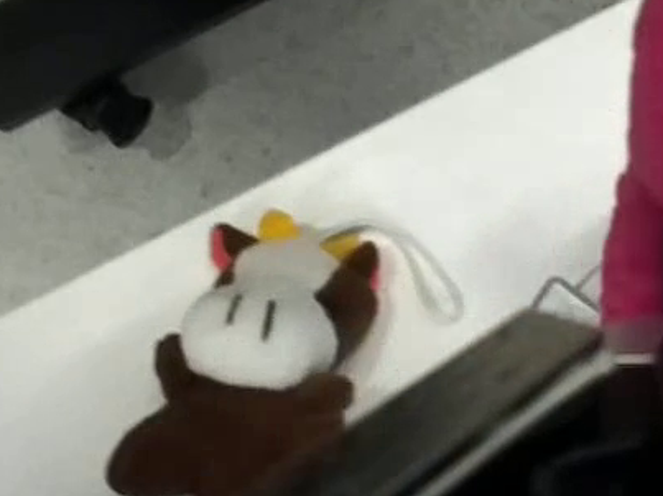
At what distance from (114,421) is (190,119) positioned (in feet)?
1.631

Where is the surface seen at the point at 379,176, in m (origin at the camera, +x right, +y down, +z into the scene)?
(0.013, -0.019, 0.326)

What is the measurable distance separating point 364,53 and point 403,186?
0.484 metres

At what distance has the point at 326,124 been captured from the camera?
2.611ft

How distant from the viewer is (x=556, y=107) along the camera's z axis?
0.318 meters

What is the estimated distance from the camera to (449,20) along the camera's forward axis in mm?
783

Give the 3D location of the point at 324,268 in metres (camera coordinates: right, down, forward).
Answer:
(-0.001, 0.005, 0.304)

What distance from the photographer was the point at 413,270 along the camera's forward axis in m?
0.320

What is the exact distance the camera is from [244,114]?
81.1 centimetres

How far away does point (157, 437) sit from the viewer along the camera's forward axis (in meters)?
0.306

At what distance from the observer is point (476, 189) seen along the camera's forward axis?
32.0cm

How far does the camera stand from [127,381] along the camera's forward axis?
0.341m

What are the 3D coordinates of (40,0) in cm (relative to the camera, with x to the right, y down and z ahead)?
(-16.9, -14.9, 75.7)

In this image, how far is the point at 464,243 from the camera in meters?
0.319

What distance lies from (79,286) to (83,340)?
0.015m

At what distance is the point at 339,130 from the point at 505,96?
47.4 cm

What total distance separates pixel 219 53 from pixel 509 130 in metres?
0.522
